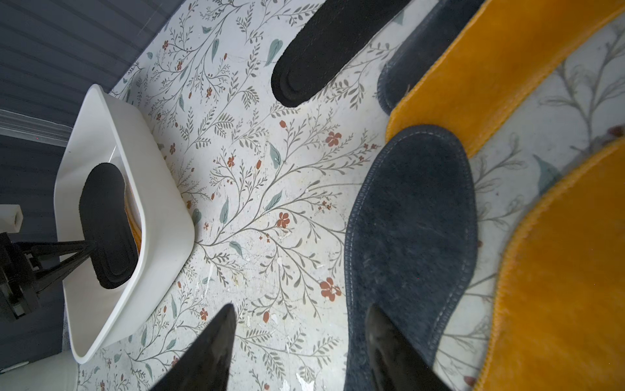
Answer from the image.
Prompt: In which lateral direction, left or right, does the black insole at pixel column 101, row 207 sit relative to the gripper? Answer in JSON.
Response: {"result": "left"}

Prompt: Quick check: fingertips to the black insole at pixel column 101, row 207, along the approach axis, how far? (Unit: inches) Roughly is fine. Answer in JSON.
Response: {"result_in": 10}

